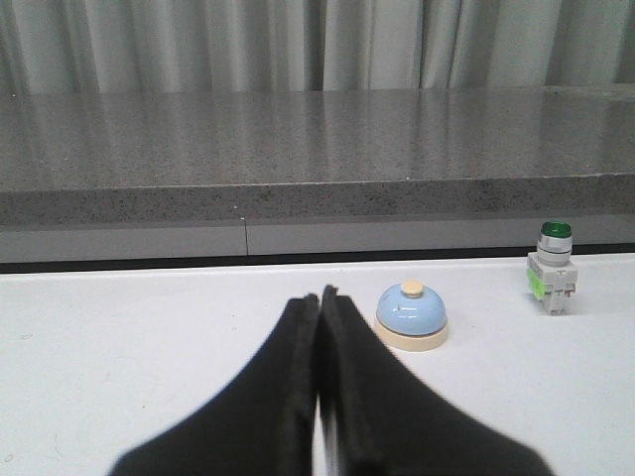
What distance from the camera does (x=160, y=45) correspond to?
1.054 meters

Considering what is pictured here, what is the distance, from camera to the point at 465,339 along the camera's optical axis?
414mm

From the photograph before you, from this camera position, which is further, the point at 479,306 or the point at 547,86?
the point at 547,86

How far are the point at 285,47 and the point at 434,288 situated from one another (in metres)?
0.763

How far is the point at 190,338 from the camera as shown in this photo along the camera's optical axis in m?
0.423

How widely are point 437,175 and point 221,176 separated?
23.2 centimetres

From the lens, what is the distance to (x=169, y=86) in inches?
42.89

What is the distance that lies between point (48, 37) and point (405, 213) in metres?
0.946

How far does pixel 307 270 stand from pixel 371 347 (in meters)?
0.440

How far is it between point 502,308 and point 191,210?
1.057 feet

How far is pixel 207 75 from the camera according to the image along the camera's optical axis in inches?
44.01

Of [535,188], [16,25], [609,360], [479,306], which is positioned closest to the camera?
[609,360]

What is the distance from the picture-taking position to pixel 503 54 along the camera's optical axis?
3.703 ft

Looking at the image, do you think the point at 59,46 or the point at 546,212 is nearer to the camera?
the point at 546,212

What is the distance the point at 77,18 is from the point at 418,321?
3.330 feet

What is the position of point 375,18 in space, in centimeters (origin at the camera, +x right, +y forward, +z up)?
(12.2, 104.7, 42.3)

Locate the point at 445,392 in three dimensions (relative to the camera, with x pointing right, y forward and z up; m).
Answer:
(0.093, 0.358, -0.129)

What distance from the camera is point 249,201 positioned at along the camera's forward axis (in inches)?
20.02

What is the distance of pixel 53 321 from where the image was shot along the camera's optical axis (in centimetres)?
44.8

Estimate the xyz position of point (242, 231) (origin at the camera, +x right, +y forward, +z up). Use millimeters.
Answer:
(-83, 530, -17)

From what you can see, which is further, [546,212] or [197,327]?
[546,212]

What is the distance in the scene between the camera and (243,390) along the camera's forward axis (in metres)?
0.077

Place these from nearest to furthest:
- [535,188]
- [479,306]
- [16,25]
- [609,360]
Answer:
1. [609,360]
2. [479,306]
3. [535,188]
4. [16,25]
